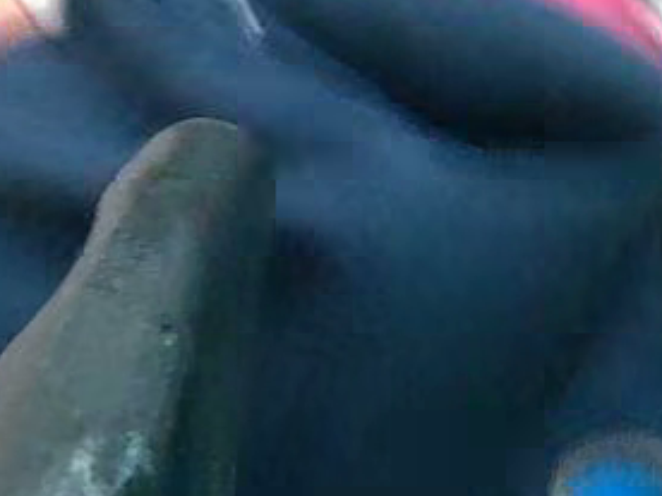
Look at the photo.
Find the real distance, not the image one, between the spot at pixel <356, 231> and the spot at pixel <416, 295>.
approx. 1.0 cm
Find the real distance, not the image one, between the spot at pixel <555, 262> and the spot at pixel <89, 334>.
approx. 6.2 cm
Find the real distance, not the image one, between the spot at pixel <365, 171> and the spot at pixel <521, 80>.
approx. 2.9 cm
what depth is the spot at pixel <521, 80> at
approx. 13.0 cm
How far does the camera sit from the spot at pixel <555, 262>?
approx. 11.0 cm
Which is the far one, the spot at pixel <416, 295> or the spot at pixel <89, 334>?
the spot at pixel <416, 295>
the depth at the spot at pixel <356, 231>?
approx. 11.1 cm
